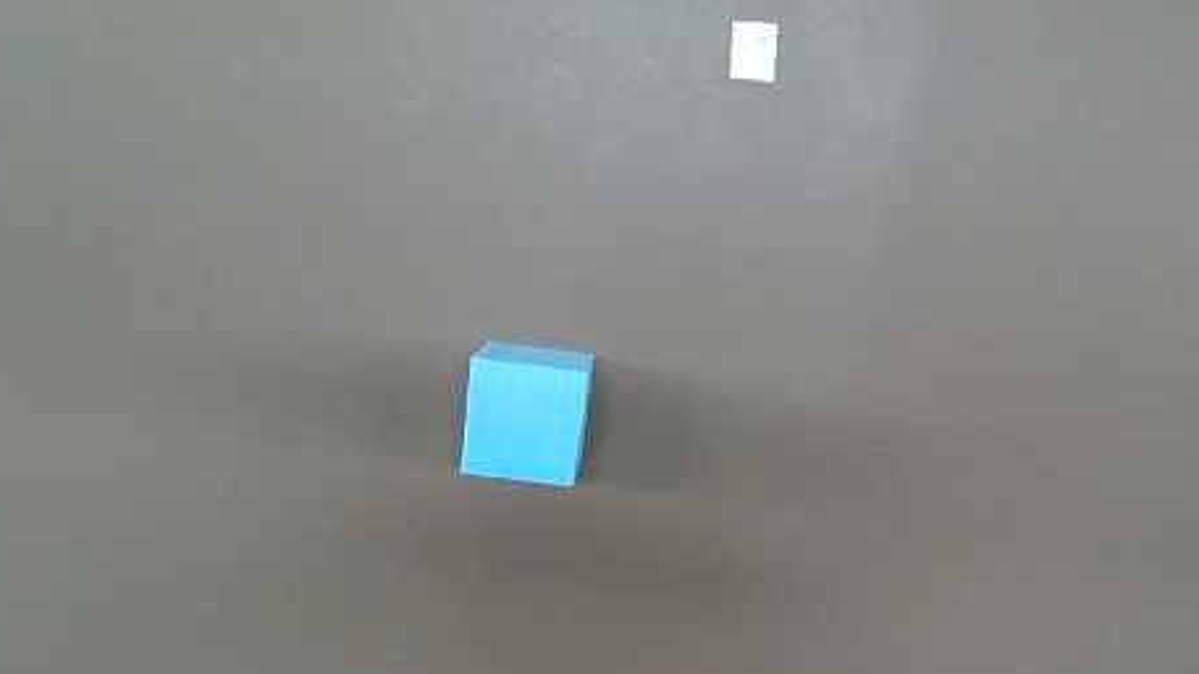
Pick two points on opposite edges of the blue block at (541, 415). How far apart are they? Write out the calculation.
True size ≈ 6.0 cm
Edge pixels: (468, 407), (585, 420)
Apparent size = √((585 − 468)² + (420 − 407)²) = 118 px
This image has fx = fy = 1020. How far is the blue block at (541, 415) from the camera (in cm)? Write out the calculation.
Depth = focal length × true size / apparent size = 1020 × 6.0 / 118 = 51.9 cm
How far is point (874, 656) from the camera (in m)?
0.617
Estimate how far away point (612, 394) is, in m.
0.577
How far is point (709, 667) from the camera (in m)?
0.615
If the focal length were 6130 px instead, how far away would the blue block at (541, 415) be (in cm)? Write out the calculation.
Depth = focal length × true size / apparent size = 6130 × 6.0 / 118 = 311.7 cm
